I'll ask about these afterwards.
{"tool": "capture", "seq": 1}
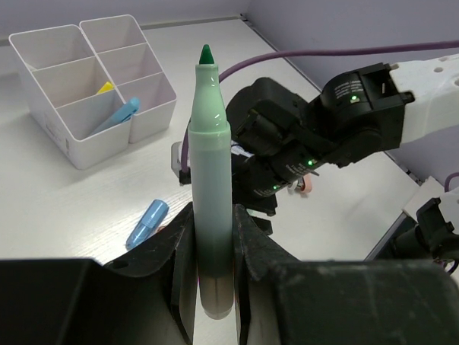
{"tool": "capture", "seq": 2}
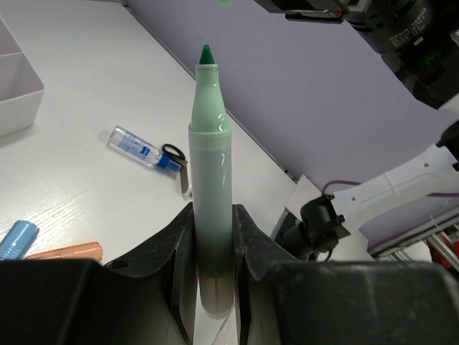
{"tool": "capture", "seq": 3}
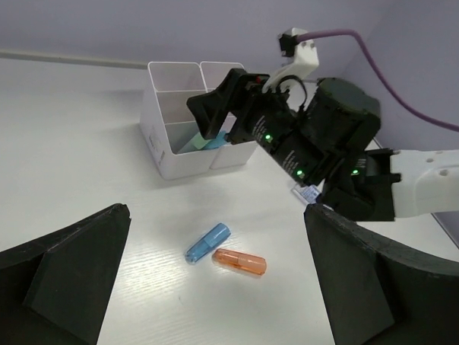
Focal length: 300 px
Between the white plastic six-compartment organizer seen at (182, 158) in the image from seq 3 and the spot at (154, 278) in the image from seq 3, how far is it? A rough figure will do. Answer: 19 cm.
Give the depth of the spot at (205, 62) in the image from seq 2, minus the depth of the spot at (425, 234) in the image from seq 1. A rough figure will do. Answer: -39 cm.
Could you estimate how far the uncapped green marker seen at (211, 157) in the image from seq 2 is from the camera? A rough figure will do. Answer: 10 cm.
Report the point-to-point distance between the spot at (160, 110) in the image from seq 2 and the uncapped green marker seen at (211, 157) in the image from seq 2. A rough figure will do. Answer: 58 cm.
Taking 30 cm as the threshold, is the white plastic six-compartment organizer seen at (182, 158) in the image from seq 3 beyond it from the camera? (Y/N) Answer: Y.
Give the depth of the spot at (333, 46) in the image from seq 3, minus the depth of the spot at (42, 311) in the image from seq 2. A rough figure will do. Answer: 87 cm.
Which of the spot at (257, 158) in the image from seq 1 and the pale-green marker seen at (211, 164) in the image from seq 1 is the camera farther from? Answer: The spot at (257, 158) in the image from seq 1.
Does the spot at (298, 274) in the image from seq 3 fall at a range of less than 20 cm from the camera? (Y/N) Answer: N.
